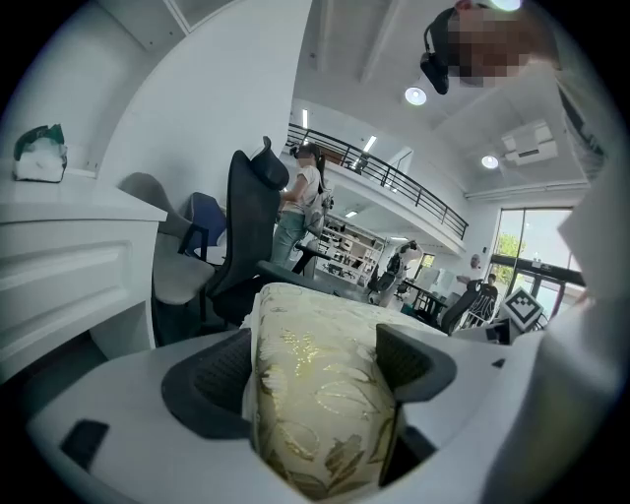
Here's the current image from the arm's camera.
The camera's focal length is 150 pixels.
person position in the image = (295, 206)
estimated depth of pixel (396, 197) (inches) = 149
